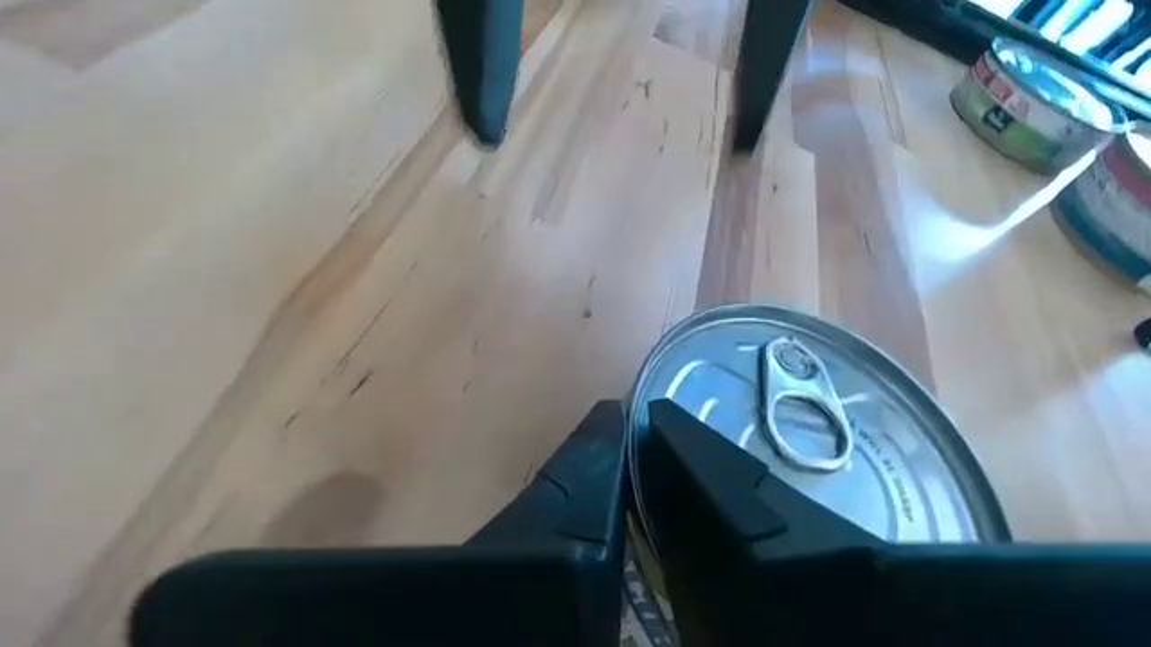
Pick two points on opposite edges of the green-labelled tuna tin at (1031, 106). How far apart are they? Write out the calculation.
Actual size ≈ 7.2 cm
Opposite edges: (977, 60), (1085, 152)
Size in the image = √((1085 − 977)² + (152 − 60)²) = 142 px
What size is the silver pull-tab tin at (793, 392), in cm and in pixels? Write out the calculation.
Actual size ≈ 2.9 cm
Opposite edges: (772, 340), (825, 472)
Size in the image = √((825 − 772)² + (472 − 340)²) = 142 px
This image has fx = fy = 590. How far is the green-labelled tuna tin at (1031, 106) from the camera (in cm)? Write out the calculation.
Distance = focal length × actual size / size in the image = 590 × 7.2 / 142 = 29.9 cm
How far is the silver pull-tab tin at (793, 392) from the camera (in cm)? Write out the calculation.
Distance = focal length × actual size / size in the image = 590 × 2.9 / 142 = 12.0 cm
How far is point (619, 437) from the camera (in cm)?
8.7
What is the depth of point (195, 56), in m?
0.151
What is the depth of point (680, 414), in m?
0.096
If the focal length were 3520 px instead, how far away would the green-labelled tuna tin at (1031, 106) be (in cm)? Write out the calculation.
Distance = focal length × actual size / size in the image = 3520 × 7.2 / 142 = 178.5 cm
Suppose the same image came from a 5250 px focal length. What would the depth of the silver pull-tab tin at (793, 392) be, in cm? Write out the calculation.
Distance = focal length × actual size / size in the image = 5250 × 2.9 / 142 = 107.2 cm
